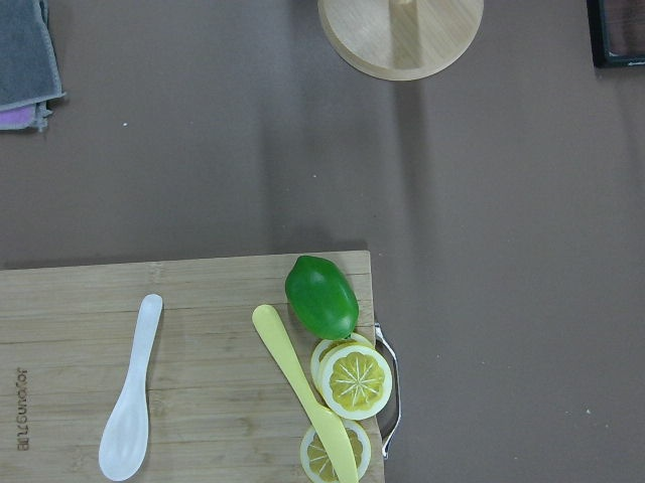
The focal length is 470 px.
Input: i need the depth for the yellow knife
Tell me briefly.
Output: It's 0.387 meters away.
Input: Estimate the distance between the camera and the spot at (x=45, y=88). Tell me briefly.
Output: It's about 0.430 meters away.
Input: Let me know the depth of the spot at (x=626, y=301). Tell me briefly.
Output: About 0.407 meters from the camera.
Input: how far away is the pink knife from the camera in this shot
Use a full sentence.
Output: I don't see the pink knife anywhere in the frame.
